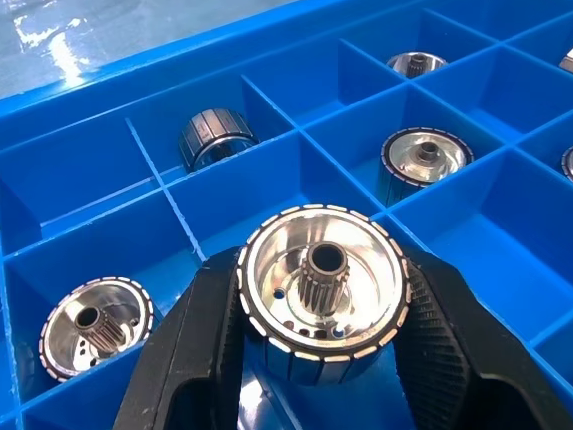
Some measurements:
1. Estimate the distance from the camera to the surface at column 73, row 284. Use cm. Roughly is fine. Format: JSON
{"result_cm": 13}
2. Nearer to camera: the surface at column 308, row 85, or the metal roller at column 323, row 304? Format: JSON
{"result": "metal roller at column 323, row 304"}
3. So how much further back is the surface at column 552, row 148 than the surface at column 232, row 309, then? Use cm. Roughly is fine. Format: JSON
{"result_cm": 9}
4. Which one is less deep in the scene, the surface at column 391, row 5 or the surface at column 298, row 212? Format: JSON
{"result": "surface at column 298, row 212"}
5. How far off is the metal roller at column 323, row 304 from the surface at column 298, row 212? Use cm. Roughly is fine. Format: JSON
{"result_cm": 2}
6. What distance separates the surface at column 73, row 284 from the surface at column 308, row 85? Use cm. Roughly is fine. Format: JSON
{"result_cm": 13}
